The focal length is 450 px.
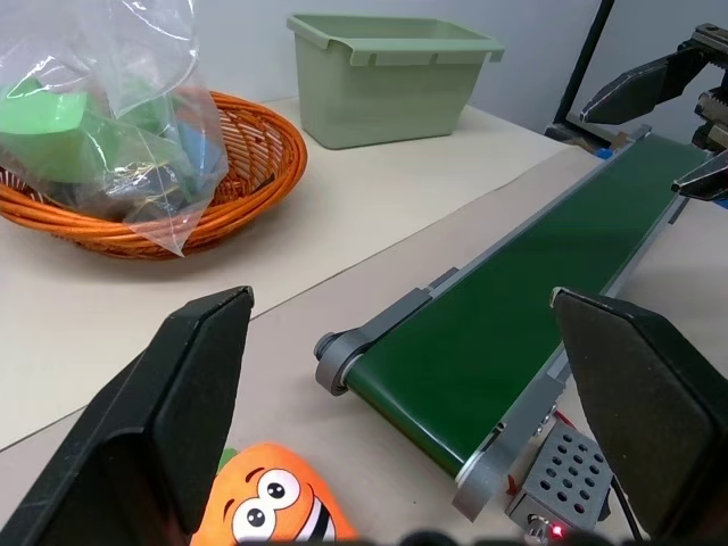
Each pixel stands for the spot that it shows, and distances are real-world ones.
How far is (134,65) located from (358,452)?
0.306 meters

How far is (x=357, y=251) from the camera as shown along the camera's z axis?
0.432 metres

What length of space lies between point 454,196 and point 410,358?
0.334 meters

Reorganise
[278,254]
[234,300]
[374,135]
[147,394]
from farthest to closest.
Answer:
1. [374,135]
2. [278,254]
3. [234,300]
4. [147,394]

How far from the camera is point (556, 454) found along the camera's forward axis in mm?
257

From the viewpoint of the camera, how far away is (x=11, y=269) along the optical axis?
35.4cm

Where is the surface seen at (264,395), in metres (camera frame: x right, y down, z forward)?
(-0.065, 0.079, 0.292)

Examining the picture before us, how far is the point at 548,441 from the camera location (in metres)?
0.263

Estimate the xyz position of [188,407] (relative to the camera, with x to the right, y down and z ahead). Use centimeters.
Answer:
(-2.6, 2.0, 6.7)

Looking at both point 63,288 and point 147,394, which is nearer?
point 147,394

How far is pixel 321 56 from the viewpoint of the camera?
52.4 centimetres

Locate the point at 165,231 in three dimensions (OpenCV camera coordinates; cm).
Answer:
(-14.2, -3.1, 31.9)

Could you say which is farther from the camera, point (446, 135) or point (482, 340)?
point (446, 135)

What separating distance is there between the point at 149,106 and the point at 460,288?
26.1 centimetres

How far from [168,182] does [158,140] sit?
0.032 metres

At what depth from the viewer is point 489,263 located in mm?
338

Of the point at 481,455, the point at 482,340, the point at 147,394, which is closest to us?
the point at 147,394

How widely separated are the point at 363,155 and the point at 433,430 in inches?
17.53

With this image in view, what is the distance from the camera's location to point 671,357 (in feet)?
0.221

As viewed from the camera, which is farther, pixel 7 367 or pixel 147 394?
pixel 7 367

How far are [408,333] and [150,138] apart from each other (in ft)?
0.771

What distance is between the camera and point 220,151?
0.393 metres

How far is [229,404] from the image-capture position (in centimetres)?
8.5
